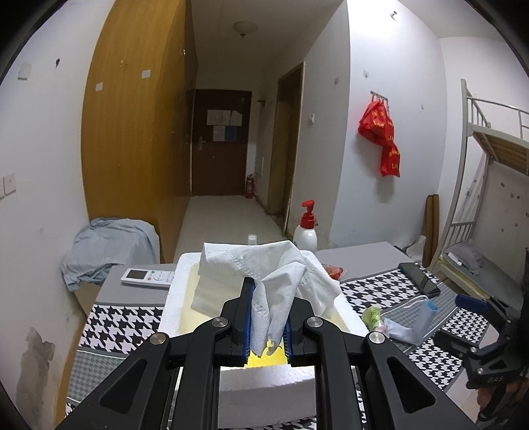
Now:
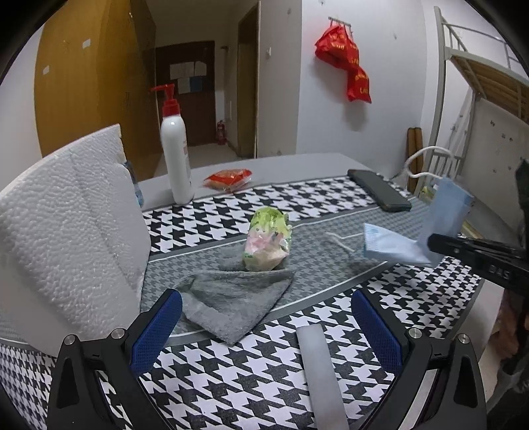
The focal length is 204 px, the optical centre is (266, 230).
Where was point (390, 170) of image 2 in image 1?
[409, 238]
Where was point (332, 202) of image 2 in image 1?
[395, 294]
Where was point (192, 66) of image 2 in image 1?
[229, 115]
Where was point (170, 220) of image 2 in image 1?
hidden
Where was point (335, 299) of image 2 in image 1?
[409, 356]
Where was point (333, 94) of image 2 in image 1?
[369, 169]
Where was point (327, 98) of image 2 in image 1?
[364, 173]
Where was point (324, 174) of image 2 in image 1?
[383, 267]
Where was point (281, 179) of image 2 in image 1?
[360, 275]
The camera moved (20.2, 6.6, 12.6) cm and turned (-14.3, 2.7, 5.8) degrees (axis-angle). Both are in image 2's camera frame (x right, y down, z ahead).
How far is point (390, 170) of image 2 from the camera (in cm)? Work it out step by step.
Match in image 1: (409, 238)
Lens distortion: too large to triangulate
Estimated depth ≈ 179.6 cm
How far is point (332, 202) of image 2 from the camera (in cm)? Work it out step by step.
Match in image 1: (395, 294)
Lens distortion: too large to triangulate
Estimated depth ≈ 33.3 cm
